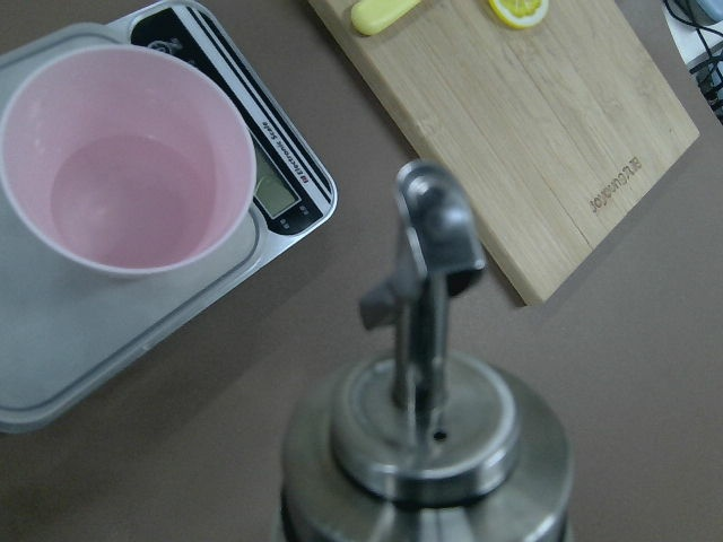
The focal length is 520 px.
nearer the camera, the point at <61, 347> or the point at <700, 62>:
The point at <61, 347>.
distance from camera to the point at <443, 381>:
14.3 cm.
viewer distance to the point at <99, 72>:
17.5 cm.
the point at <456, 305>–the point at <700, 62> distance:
51.1 cm.
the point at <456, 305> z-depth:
34.6 cm.
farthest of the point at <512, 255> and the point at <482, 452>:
The point at <512, 255>.
